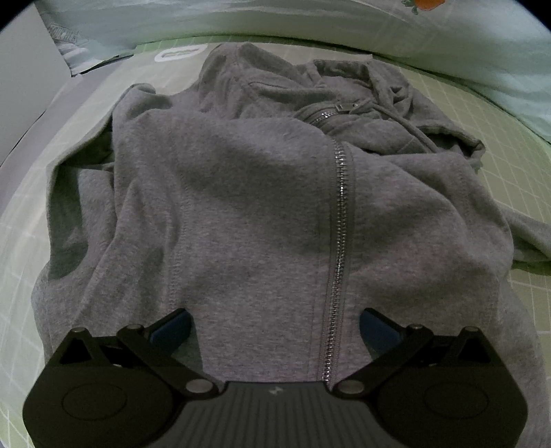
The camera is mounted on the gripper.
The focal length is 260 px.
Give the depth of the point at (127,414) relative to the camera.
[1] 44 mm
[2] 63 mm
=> 1
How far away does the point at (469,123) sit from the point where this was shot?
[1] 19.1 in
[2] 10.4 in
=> 2
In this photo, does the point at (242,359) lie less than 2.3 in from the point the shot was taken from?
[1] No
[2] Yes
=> 1
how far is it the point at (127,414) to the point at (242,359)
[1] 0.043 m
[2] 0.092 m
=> 2
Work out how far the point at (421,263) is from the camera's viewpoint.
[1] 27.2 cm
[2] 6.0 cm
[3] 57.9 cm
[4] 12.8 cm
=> 4
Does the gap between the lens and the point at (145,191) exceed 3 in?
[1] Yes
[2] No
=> 1
